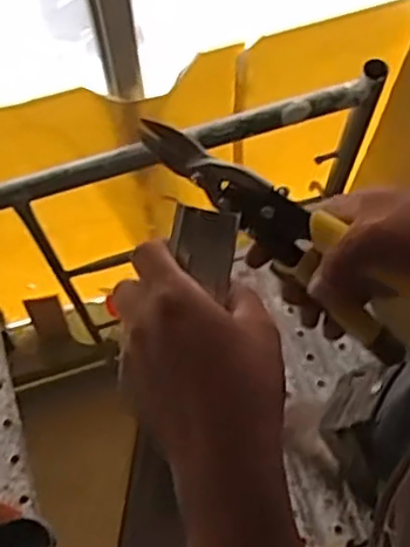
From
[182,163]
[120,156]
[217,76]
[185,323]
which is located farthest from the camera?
[217,76]

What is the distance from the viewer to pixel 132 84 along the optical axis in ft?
4.533

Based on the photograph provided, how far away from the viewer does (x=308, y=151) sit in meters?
1.536

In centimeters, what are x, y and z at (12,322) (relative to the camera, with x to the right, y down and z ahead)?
(-64.4, 16.2, 241.5)

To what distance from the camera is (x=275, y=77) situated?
4.921 ft

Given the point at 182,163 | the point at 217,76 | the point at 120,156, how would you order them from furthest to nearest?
the point at 217,76, the point at 120,156, the point at 182,163

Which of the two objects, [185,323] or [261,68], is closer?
[185,323]

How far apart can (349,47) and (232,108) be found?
26.8 centimetres

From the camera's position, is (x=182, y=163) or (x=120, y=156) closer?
(x=182, y=163)

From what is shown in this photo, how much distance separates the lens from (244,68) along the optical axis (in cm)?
146.0

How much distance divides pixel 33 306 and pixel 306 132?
1230mm

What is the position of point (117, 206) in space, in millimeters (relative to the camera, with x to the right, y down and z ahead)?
(-239, -183, 1975)

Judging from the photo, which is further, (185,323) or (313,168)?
(313,168)

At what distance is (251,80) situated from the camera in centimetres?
148.6

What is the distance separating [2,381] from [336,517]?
70.3 cm

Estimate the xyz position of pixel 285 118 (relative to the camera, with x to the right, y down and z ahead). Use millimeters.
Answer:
(130, -253, 1189)

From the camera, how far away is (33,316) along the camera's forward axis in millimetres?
2395

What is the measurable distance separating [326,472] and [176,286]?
1.118 m

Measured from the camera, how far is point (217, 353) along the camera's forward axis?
0.374 meters

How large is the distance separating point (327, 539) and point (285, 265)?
0.980 meters

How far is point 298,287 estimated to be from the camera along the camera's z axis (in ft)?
1.713

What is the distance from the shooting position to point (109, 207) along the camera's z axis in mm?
1975

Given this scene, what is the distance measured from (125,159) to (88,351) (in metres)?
1.425
